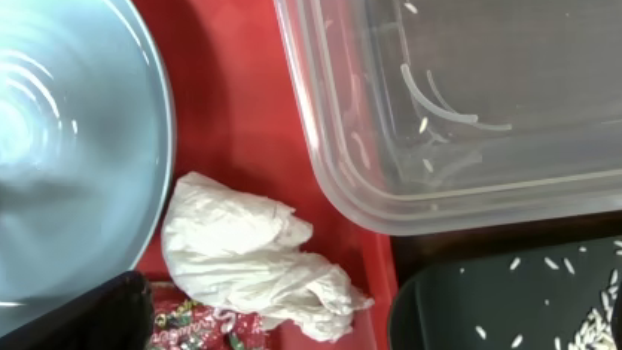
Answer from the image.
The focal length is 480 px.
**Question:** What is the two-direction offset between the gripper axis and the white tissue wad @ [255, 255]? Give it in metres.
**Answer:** 0.049 m left / 0.054 m down.

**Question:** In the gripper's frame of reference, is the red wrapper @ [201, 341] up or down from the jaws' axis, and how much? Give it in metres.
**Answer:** 0.102 m down.

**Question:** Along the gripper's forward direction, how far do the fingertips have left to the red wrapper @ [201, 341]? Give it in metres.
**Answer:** 0.076 m.

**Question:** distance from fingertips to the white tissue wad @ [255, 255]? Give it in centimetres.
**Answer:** 10.4 cm.

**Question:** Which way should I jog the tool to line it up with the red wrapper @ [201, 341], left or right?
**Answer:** Left.

